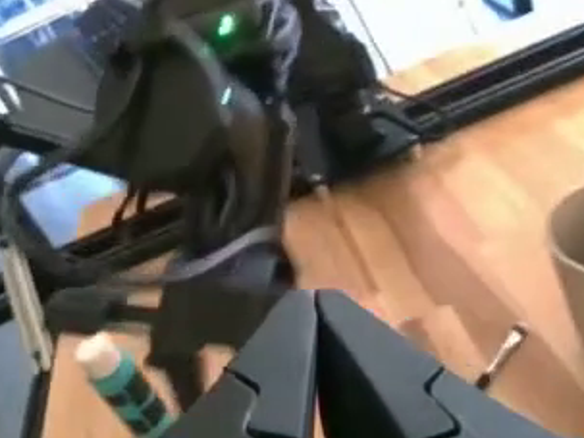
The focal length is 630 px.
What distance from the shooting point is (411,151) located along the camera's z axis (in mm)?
654

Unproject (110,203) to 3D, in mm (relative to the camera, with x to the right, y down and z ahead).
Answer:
(-238, -20, 807)

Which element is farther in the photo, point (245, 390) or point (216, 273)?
point (216, 273)

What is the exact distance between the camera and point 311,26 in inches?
22.48

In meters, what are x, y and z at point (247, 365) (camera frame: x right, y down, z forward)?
(-0.005, 0.017, 0.074)

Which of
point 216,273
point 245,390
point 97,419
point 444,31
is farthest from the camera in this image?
point 444,31

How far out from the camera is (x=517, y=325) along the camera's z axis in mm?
453

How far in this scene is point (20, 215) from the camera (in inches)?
24.74

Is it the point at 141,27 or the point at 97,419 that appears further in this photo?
the point at 97,419

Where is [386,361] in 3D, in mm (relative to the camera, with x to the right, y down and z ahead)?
(11, 17, 76)

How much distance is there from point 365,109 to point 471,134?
11.3 cm

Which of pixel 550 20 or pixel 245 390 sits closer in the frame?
pixel 245 390

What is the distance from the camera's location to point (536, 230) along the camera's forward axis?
517mm

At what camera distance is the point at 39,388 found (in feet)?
1.887

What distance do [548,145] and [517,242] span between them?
13.4 cm

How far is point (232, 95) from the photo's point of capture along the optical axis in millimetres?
284

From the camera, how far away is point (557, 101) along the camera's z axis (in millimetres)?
645

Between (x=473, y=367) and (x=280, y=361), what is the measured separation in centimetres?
39.4

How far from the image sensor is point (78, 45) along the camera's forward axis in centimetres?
116.5

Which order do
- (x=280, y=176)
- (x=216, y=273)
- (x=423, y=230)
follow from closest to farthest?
(x=216, y=273) → (x=280, y=176) → (x=423, y=230)

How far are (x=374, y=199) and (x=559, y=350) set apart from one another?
244 mm

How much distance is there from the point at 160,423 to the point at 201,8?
12.41 inches

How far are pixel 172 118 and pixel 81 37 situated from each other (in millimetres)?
1045
